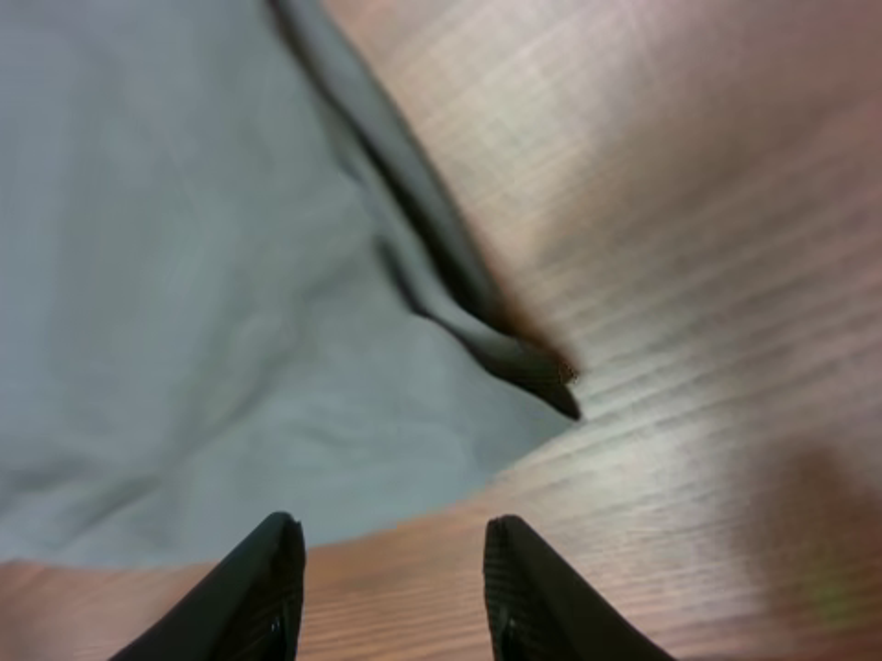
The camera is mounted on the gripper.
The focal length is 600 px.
Operator: If the end effector travels 3 inches straight along where it's pointed, does it stop short of the grey fabric @ <149, 347>?
Robot: yes
Operator: For alignment with the grey fabric @ <149, 347>, what lateral step should the arm take?
Robot: left 4.4 inches
